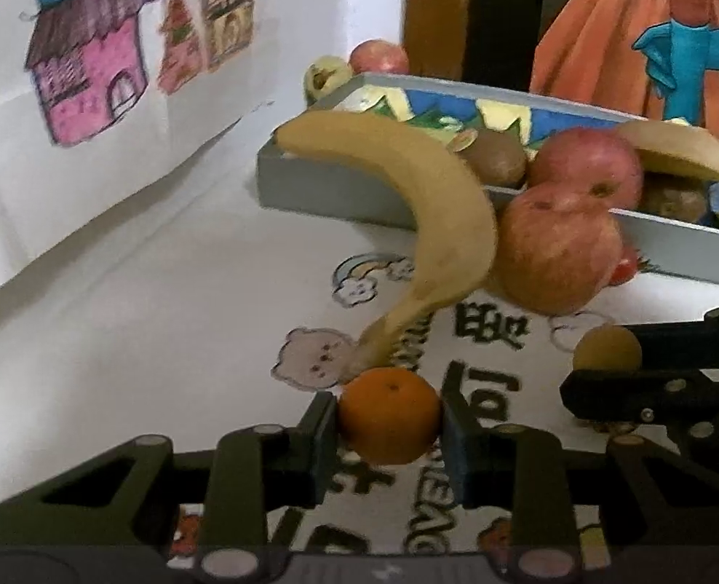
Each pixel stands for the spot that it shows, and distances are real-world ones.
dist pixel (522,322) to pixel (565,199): 6.4 cm.
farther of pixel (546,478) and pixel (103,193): Pixel (103,193).
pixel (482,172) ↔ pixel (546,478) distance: 25.6 cm.
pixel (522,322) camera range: 25.5 cm.
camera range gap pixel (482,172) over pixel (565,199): 6.7 cm.
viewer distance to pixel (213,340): 23.5 cm.
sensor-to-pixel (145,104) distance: 26.2 cm.
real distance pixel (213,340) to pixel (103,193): 9.5 cm.
